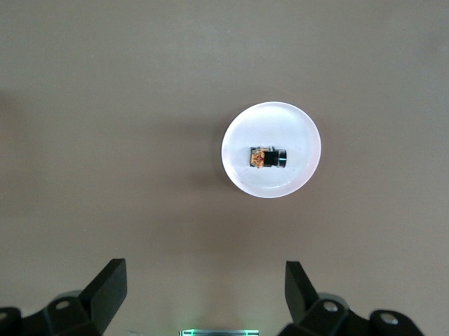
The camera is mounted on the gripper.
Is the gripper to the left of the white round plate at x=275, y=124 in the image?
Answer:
Yes
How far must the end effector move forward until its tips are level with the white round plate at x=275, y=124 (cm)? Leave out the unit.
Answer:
35.4
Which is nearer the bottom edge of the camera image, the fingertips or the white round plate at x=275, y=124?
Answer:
The fingertips
